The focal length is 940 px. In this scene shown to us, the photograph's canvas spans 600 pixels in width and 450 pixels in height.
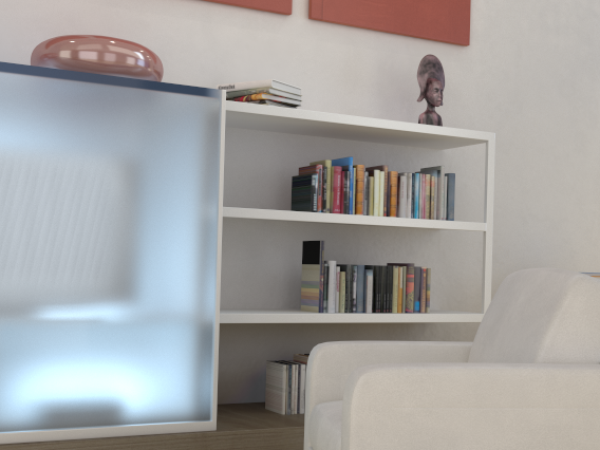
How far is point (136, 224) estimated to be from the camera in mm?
3687

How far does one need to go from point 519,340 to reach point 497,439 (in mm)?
430

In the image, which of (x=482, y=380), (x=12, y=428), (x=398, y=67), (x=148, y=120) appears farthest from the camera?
(x=398, y=67)

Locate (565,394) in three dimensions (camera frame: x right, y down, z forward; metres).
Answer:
(0.74, 0.48, 2.59)

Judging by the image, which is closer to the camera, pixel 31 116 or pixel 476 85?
pixel 31 116

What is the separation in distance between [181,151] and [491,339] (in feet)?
4.81

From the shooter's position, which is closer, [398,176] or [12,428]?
[12,428]

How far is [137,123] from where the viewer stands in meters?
3.70

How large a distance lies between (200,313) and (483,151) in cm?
225

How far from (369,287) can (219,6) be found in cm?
155

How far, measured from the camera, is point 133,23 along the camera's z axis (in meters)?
4.41

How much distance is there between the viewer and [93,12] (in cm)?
433

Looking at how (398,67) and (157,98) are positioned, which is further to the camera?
(398,67)

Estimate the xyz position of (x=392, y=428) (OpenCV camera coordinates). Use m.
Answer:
(0.25, 0.55, 2.52)

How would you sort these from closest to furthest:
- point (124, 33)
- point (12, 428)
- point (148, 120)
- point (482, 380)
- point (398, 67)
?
point (482, 380) → point (12, 428) → point (148, 120) → point (124, 33) → point (398, 67)

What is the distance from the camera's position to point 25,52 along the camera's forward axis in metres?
4.18

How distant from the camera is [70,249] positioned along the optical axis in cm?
357

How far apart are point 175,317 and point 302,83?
5.25 feet

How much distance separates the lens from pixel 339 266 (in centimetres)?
451

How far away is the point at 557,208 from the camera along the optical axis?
18.3 ft

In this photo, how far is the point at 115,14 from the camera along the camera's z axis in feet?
14.4

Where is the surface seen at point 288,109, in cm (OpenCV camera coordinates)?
(-5, -52, 425)

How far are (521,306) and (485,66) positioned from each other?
2651 mm
